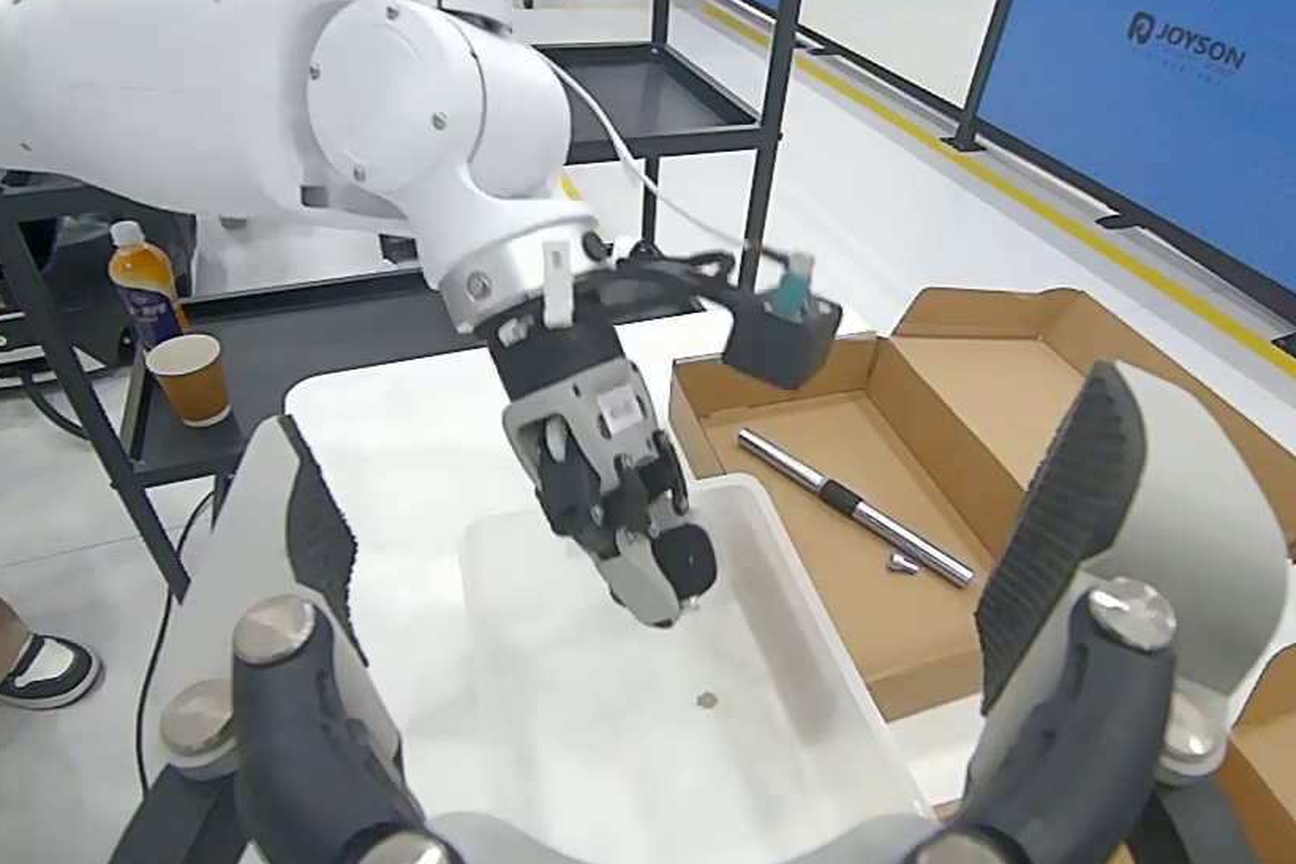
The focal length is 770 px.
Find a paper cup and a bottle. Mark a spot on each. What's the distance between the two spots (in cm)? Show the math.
Paper cup: pixel (188, 376), depth ≈ 76.9 cm
Bottle: pixel (139, 280), depth ≈ 79.1 cm
Offset in the image plane ≈ 12.4 cm
Depth offset = 79.1 - 76.9 = 2.2 cm
Distance = √(offset in the image plane² + depth offset²) = √(12.4² + 2.2²) = 12.6 cm
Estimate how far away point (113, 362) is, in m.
1.218
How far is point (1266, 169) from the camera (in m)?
1.808
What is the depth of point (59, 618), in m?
0.944
